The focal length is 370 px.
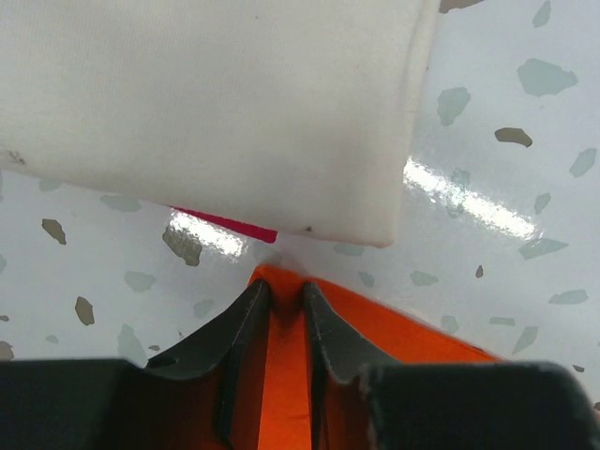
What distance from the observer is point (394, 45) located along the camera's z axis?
0.086m

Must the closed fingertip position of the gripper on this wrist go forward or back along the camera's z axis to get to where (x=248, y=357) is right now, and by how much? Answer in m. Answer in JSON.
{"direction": "back", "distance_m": 0.063}

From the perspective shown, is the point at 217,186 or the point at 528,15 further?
the point at 528,15

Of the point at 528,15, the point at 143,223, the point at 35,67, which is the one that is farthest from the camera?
the point at 143,223

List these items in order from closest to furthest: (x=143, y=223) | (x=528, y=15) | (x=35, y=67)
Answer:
(x=35, y=67)
(x=528, y=15)
(x=143, y=223)

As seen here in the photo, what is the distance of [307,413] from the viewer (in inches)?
6.55

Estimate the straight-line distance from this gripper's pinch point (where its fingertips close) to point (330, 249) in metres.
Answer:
0.024

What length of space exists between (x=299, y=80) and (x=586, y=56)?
0.358ft

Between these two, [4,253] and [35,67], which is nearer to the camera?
[35,67]

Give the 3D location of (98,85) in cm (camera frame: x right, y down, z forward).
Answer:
(-4.9, -3.3, 8.5)

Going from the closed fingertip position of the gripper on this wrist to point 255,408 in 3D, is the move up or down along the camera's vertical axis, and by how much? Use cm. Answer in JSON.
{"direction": "down", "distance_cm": 2.3}

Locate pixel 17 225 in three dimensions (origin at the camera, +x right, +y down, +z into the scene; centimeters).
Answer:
(-12.2, -0.1, 15.3)

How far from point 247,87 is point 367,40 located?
0.099 ft

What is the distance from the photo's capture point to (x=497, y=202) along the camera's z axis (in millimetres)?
140

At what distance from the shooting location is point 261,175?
0.094m

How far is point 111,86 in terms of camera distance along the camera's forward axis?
85mm

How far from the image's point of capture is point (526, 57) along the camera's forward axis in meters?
0.127

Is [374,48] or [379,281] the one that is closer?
[374,48]

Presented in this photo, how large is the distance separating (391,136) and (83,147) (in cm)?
7.6

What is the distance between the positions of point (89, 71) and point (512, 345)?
0.178 meters

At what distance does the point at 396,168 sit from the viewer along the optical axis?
97 millimetres

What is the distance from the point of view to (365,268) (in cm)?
15.0

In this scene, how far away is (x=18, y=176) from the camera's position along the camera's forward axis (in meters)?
0.147

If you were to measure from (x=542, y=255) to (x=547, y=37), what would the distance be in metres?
0.080

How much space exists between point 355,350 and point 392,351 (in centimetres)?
8.4

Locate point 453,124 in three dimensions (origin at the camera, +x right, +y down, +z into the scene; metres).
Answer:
(0.054, -0.038, 0.134)

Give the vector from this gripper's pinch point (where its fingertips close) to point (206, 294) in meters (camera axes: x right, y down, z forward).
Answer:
(-0.034, 0.004, 0.008)
